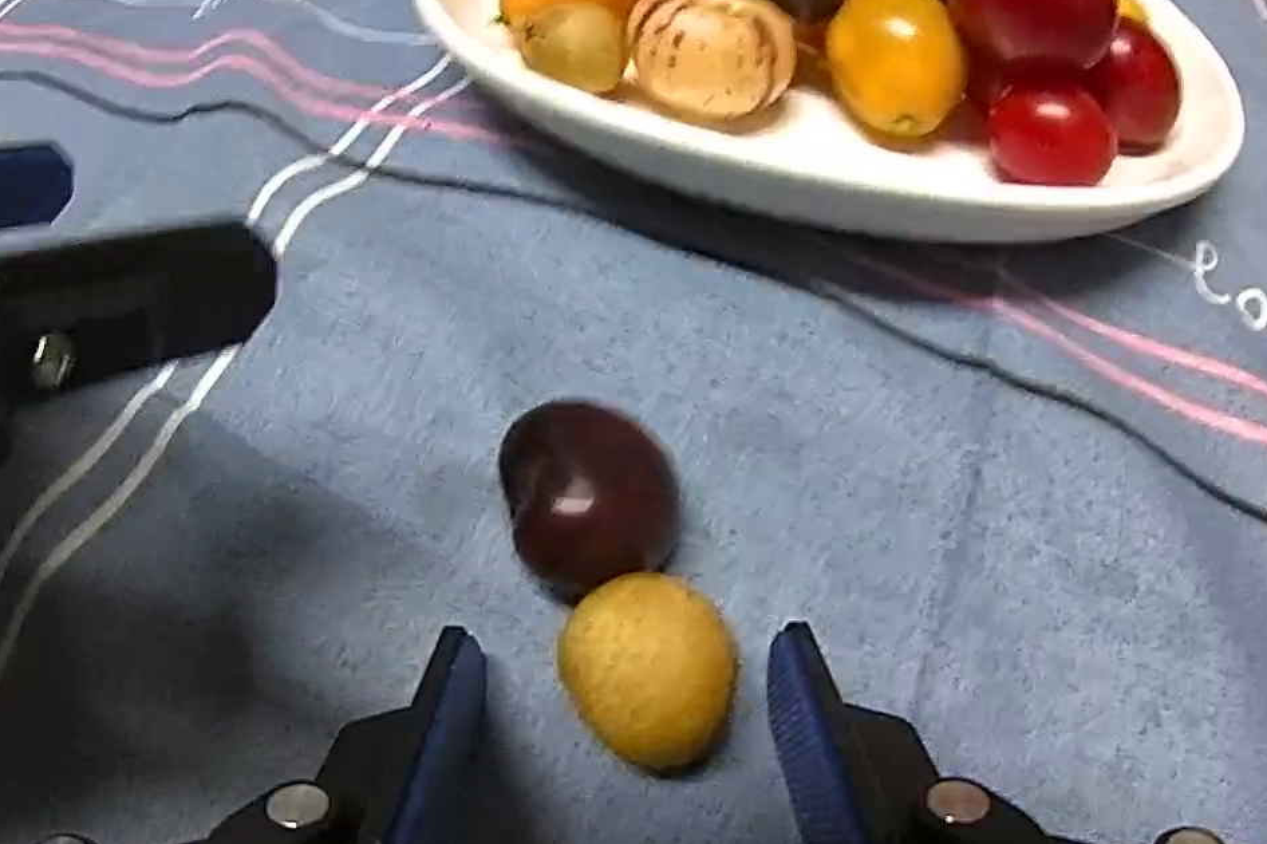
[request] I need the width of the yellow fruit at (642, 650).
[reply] 2.4 cm
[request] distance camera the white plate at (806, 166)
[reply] 14.3 cm
